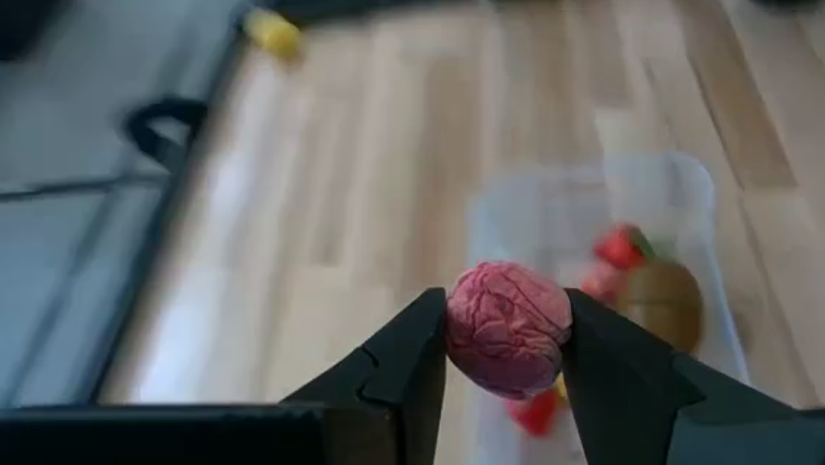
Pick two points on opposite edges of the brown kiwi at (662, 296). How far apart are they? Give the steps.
Physical size ≈ 4.5 cm
Edges: (630, 275), (701, 321)
Size in the image = √((701 − 630)² + (321 − 275)²) = 85 px
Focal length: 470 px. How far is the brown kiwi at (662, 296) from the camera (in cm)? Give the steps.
Depth = focal length × physical size / size in the image = 470 × 4.5 / 85 = 24.9 cm
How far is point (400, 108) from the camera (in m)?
0.46
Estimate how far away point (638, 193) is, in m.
0.36
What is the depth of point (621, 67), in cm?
42.4
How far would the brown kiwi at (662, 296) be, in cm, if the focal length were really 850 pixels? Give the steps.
Depth = focal length × physical size / size in the image = 850 × 4.5 / 85 = 45.0 cm
